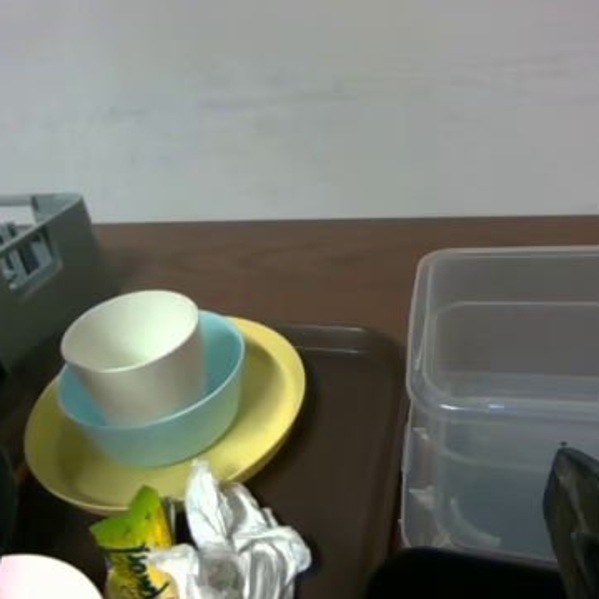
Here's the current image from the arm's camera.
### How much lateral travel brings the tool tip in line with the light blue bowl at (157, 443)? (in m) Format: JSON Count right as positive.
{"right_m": -0.066}

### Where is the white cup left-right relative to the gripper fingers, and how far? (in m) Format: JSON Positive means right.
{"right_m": -0.085}

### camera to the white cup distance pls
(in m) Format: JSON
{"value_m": 0.321}

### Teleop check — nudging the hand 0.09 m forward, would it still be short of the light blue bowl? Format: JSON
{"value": true}

